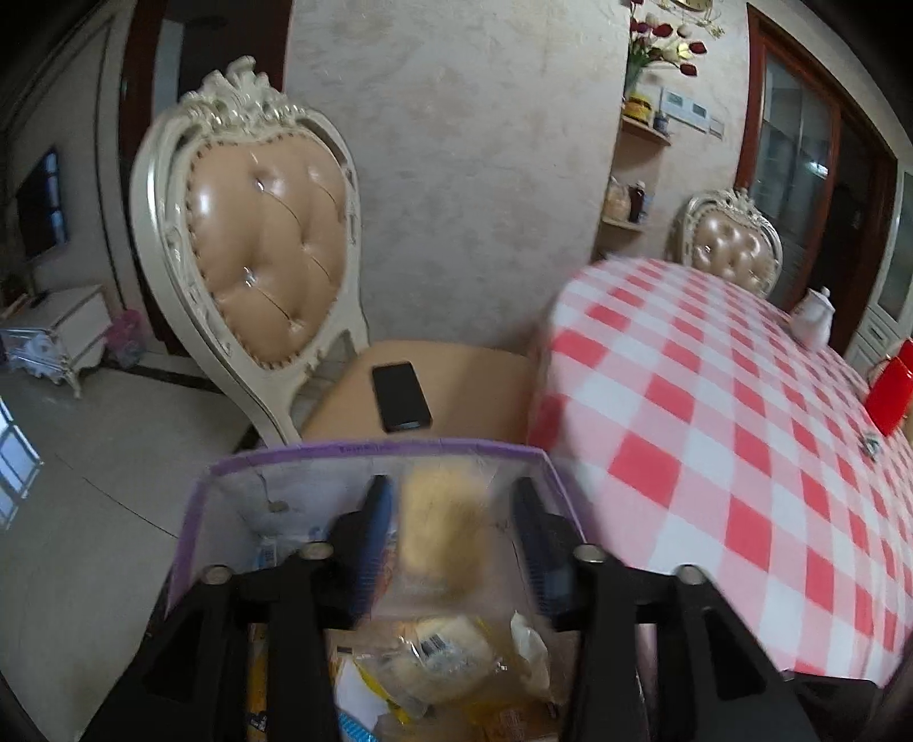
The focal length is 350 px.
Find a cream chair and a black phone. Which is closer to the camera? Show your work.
Cream chair: pixel (257, 240), depth ≈ 37.2 cm
Black phone: pixel (401, 397), depth ≈ 59.3 cm
Depths: 37.2 < 59.3
Closer: cream chair
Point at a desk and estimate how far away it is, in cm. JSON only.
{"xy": [742, 457], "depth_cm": 23.9}
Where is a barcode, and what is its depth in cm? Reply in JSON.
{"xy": [432, 643], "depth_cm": 19.5}
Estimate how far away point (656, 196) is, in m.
1.06
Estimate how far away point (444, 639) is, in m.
0.20
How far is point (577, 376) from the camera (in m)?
0.30
